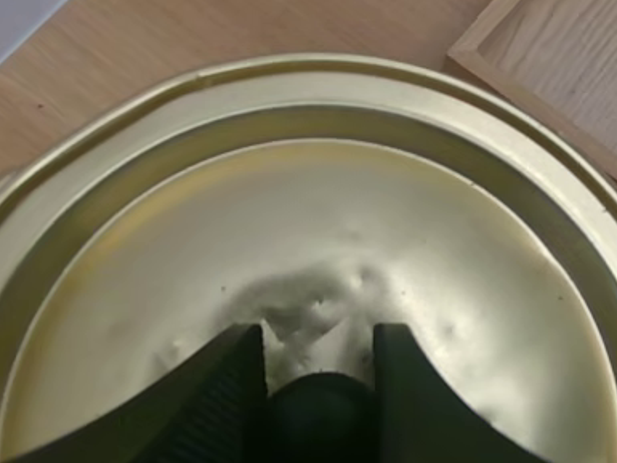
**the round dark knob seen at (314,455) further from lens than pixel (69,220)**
no

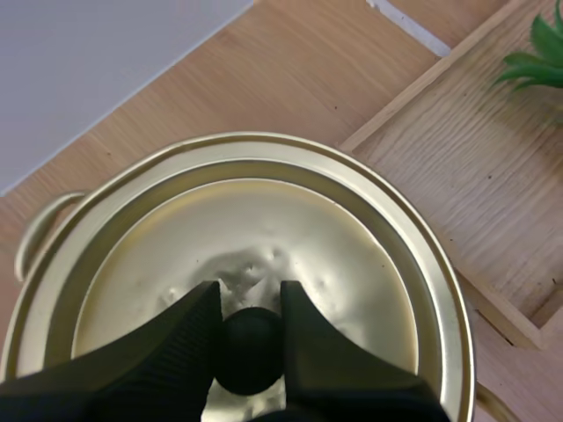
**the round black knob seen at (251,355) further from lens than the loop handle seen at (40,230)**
no

